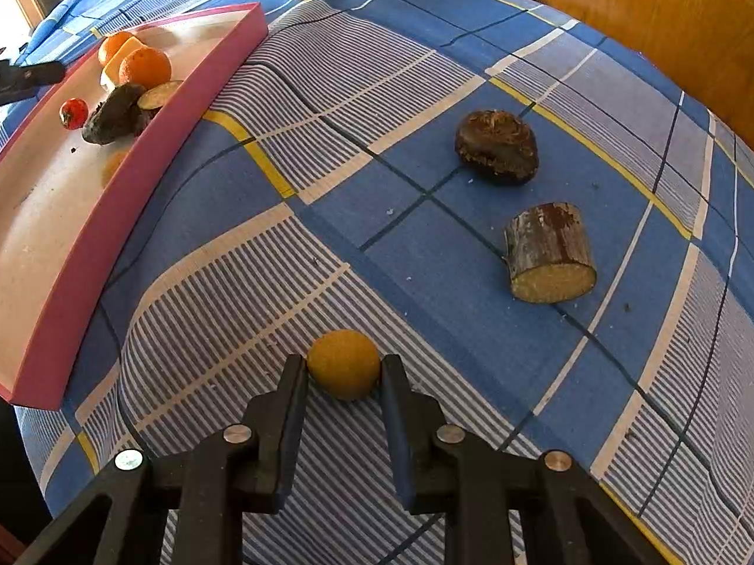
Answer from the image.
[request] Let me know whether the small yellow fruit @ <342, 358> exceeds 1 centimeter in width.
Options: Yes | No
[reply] Yes
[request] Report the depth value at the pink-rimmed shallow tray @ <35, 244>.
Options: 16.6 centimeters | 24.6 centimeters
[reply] 16.6 centimeters
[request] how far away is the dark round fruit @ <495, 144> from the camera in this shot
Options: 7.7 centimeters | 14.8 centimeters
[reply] 14.8 centimeters
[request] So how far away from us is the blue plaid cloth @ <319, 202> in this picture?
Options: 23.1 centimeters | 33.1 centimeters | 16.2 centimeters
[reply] 16.2 centimeters
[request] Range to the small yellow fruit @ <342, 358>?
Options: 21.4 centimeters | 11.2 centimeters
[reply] 11.2 centimeters
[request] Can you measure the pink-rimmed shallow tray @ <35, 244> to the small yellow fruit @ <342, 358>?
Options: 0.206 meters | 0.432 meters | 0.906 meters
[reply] 0.206 meters
